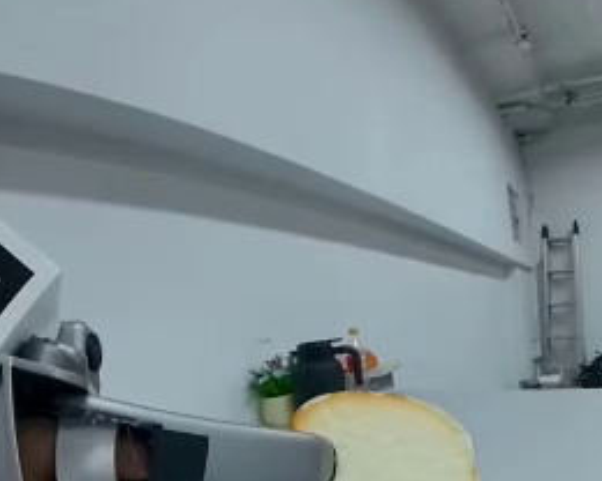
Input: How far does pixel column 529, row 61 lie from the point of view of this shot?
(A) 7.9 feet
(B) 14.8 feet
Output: (A)
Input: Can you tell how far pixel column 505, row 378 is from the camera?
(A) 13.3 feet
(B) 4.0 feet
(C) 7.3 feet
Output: (C)
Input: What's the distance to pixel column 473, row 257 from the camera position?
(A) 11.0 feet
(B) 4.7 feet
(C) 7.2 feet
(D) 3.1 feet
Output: (C)
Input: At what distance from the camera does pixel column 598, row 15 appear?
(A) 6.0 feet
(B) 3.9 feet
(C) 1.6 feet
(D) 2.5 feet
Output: (A)
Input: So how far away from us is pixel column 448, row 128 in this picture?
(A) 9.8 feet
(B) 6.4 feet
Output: (B)
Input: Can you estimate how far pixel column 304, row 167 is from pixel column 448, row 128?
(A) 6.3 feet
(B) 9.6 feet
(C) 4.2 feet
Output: (C)
